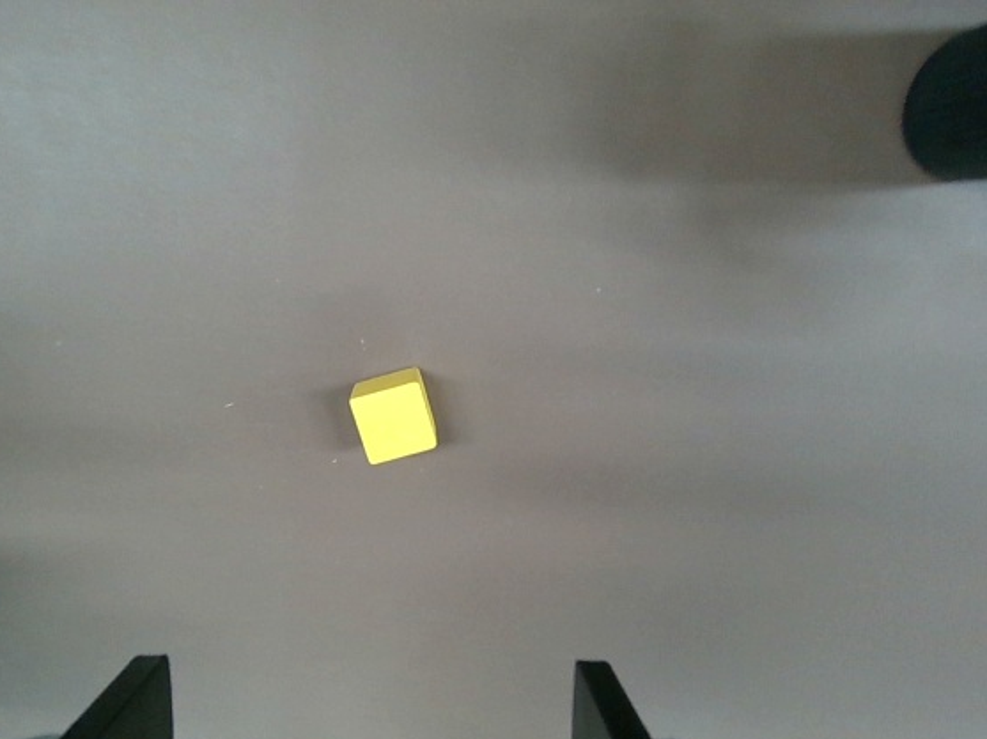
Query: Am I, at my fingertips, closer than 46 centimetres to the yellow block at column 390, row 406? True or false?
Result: true
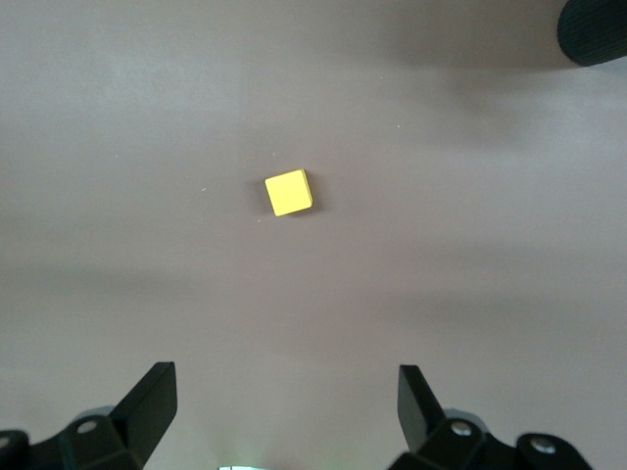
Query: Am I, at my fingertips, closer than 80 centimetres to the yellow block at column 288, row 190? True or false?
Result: true
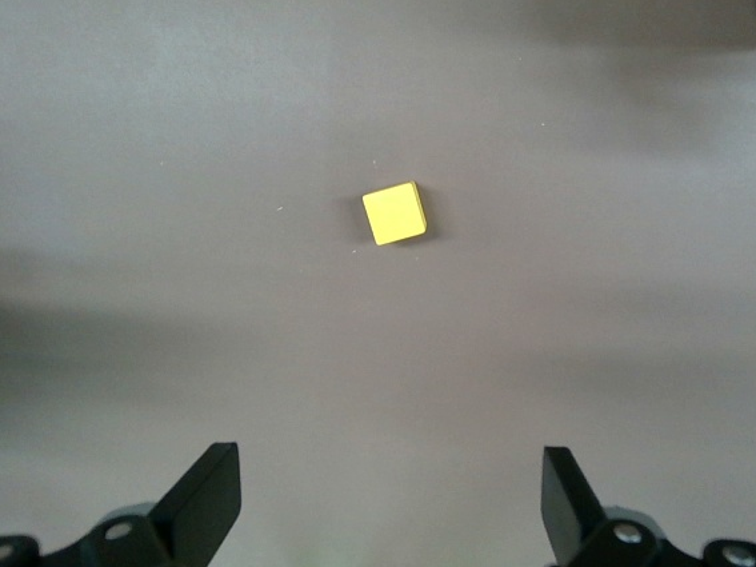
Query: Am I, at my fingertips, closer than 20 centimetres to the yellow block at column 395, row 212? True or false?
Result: false
